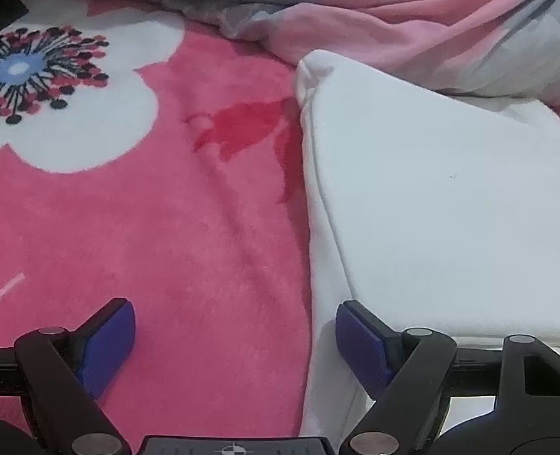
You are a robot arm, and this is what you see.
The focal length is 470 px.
1. What depth does the camera see the pink floral blanket at x=14, y=257 at (cm)? Leave out the unit.
16.4
2. Estimate depth: pixel x=27, y=138. Report lengths in cm. Leave out the unit.
22.0
3. Work out how far pixel x=343, y=268 is from the camera's viewpoint. Report lengths in cm. Leave out the unit.
17.3
